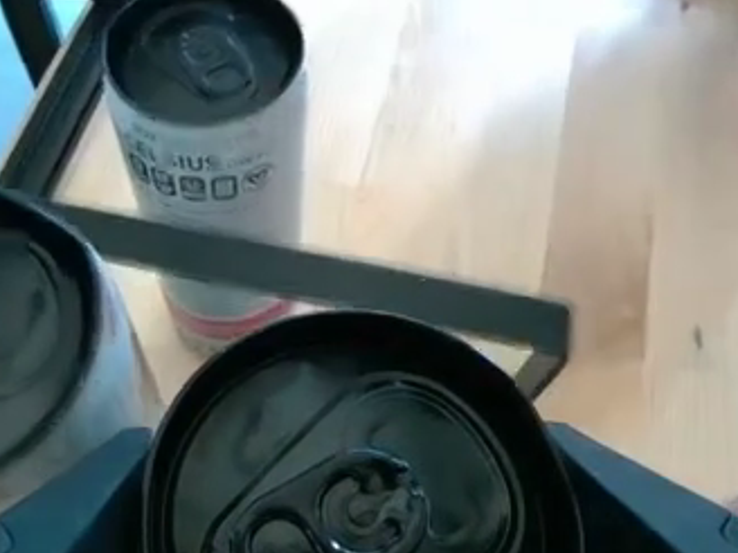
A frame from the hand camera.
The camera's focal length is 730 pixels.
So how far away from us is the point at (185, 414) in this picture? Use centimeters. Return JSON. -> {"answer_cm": 9.0}
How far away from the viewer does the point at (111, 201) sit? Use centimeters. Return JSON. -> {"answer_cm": 35.0}
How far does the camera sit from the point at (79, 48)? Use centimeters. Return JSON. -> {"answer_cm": 38.5}
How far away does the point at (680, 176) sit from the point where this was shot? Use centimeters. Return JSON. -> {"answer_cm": 39.6}
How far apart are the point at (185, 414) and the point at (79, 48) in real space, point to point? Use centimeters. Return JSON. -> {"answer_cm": 35.4}
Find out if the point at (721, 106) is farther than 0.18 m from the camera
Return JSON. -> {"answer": true}
